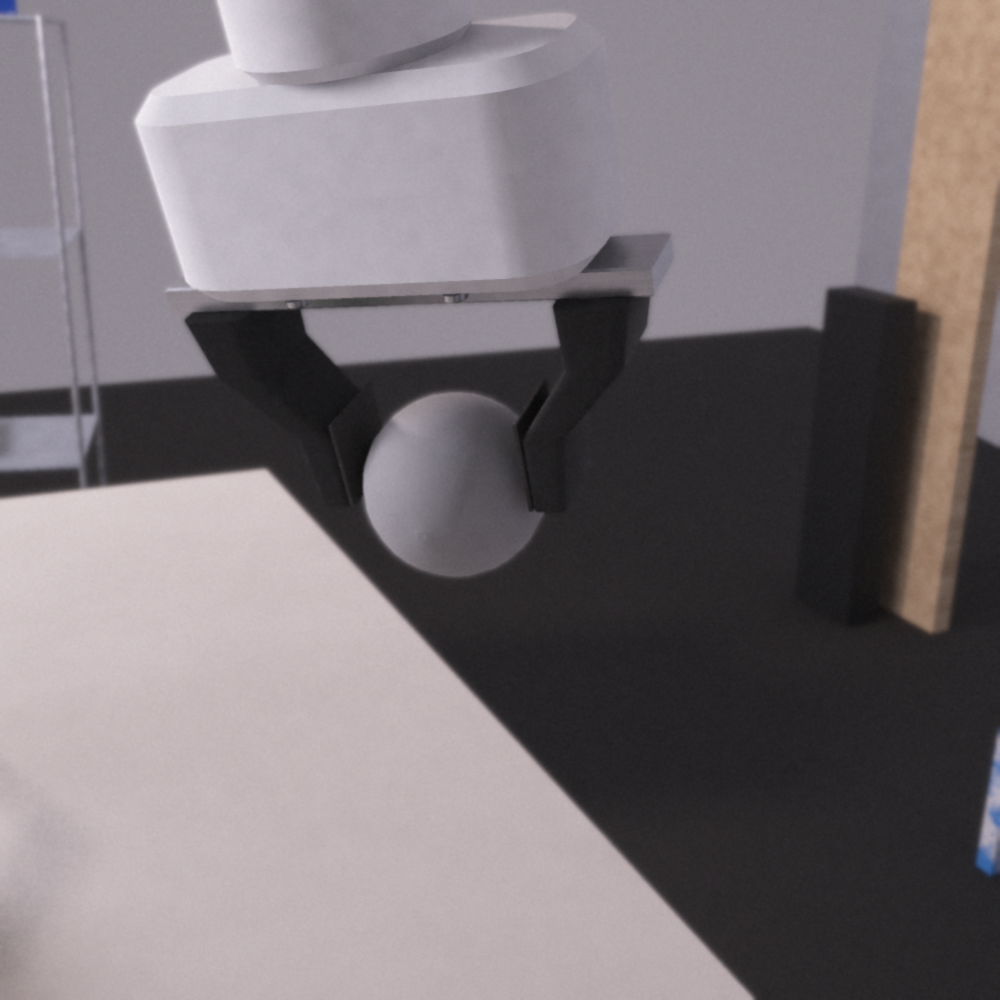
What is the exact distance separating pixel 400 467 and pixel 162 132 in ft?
0.27

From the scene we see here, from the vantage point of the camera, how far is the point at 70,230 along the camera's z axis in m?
1.97

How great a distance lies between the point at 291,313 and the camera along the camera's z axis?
0.921 ft

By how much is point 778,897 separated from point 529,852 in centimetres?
158.1

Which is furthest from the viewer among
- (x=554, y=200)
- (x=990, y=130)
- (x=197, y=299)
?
(x=990, y=130)

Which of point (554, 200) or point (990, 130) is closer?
point (554, 200)

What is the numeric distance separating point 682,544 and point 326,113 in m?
3.14

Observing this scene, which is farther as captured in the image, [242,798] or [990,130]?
[990,130]

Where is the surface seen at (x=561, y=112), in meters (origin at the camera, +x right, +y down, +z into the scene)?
(0.010, -0.066, 0.215)

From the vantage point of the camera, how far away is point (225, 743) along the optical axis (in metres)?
0.54

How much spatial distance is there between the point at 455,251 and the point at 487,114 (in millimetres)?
26

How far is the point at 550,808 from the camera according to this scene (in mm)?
494

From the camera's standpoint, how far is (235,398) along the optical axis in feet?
15.19

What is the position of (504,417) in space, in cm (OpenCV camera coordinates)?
(0.1, -1.8, 27.4)

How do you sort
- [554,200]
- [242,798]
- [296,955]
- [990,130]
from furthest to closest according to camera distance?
[990,130] > [242,798] > [296,955] > [554,200]

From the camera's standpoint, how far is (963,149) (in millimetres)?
2562

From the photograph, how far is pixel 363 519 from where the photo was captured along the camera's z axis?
3.45 metres

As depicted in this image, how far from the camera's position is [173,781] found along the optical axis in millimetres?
507

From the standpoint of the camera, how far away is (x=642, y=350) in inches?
217.98

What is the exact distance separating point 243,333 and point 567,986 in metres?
0.24

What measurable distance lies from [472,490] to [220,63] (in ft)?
0.33

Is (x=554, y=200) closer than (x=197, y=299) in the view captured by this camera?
Yes

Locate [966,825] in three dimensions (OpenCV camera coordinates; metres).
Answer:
(0.780, 0.544, 2.110)
